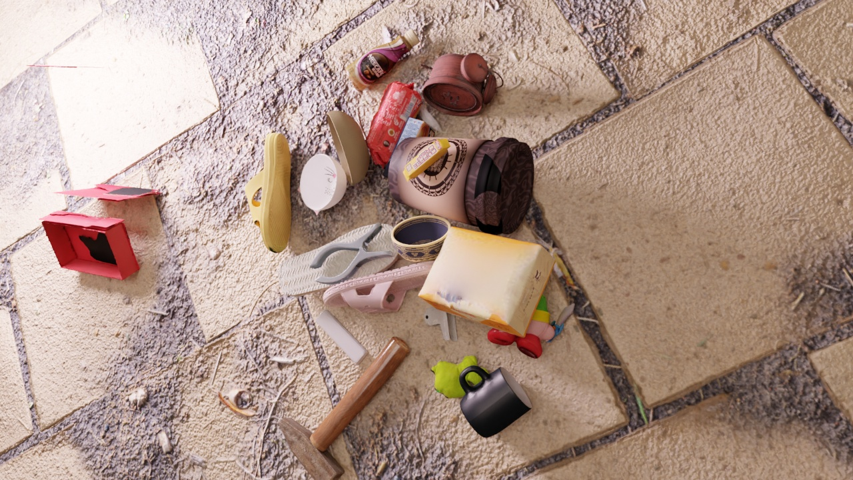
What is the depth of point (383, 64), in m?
1.25
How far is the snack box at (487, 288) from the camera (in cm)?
104.0
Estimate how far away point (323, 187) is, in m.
1.23
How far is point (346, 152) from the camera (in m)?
1.20
